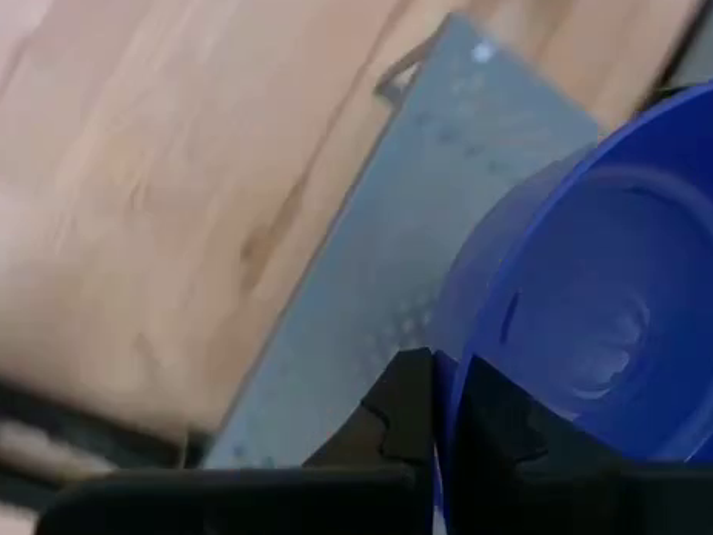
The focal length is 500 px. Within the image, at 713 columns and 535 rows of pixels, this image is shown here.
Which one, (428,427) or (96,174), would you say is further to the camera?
(96,174)

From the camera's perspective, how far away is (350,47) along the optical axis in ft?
1.281

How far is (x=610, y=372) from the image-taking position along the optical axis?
5.51 inches

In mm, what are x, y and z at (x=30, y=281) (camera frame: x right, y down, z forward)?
(-227, 10, 356)

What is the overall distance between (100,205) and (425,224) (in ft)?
0.769

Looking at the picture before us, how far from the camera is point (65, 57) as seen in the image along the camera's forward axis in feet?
1.118

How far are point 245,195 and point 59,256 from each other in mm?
136

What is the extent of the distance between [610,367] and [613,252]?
35mm

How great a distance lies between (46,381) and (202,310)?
0.118 metres

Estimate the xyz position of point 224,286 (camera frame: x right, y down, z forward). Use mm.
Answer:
(-102, 14, 392)

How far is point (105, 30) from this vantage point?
344mm

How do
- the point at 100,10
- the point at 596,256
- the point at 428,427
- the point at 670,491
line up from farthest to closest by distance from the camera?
the point at 100,10
the point at 596,256
the point at 428,427
the point at 670,491

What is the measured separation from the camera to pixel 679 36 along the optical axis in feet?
1.540

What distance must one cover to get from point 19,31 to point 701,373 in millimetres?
416

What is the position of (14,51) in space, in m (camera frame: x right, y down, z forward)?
(-0.222, -0.140, 0.333)

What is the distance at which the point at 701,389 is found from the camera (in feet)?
0.461

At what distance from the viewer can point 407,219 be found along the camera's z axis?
0.279m

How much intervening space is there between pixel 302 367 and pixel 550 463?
22.7 centimetres

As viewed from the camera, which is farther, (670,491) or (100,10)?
(100,10)

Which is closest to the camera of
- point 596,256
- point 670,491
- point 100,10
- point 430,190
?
point 670,491

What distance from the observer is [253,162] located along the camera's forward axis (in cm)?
38.4

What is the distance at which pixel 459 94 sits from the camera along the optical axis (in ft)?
0.908
